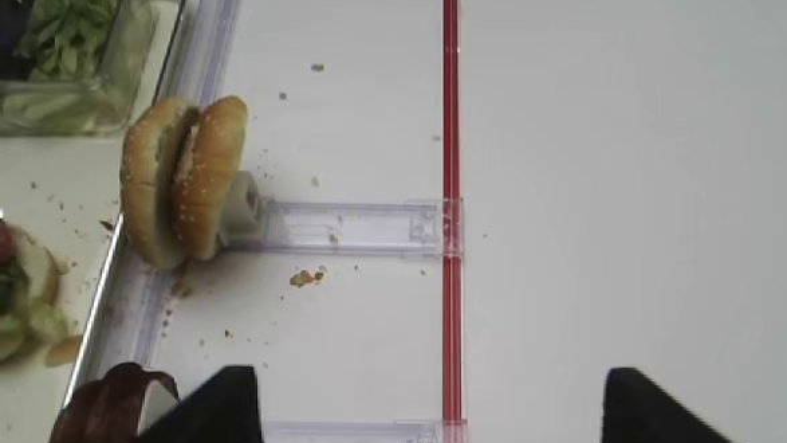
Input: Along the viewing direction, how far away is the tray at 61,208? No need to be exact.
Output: 39 centimetres
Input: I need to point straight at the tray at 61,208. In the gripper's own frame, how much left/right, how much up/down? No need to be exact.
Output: 22 centimetres left; 5 centimetres down
